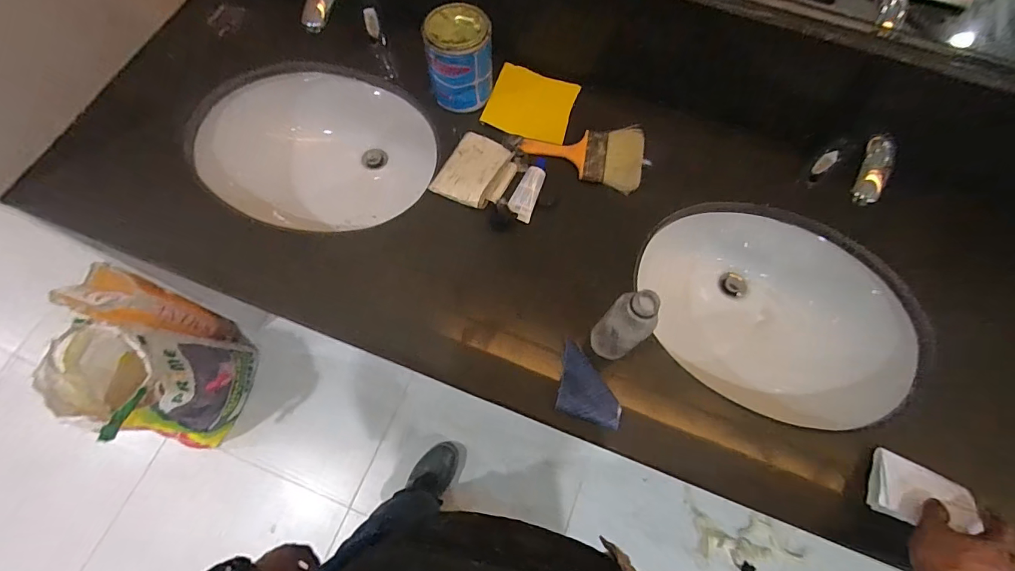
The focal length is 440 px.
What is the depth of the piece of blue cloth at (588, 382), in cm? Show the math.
Edge pixels: (568, 340), (616, 429)
Actual size parallel to the image plane ≈ 14.0 cm
Size in pixels = √((616 - 568)² + (429 - 340)²) = 101 px
Distance = focal length × actual size / size in pixels = 440 × 14.0 / 101 = 61.0 cm
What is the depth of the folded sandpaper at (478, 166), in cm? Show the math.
Edge pixels: (498, 142), (458, 203)
Actual size parallel to the image plane ≈ 11.8 cm
Size in pixels = √((498 - 458)² + (203 - 142)²) = 73 px
Distance = focal length × actual size / size in pixels = 440 × 11.8 / 73 = 71.1 cm
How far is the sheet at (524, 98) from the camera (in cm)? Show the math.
Edge pixels: (491, 92), (569, 117)
Actual size parallel to the image plane ≈ 14.3 cm
Size in pixels = √((569 - 491)² + (117 - 92)²) = 82 px
Distance = focal length × actual size / size in pixels = 440 × 14.3 / 82 = 76.7 cm
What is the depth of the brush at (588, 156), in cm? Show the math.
Edge pixels: (510, 145), (643, 131)
Actual size parallel to the image plane ≈ 22.2 cm
Size in pixels = √((643 - 510)² + (145 - 131)²) = 134 px
Distance = focal length × actual size / size in pixels = 440 × 22.2 / 134 = 72.9 cm
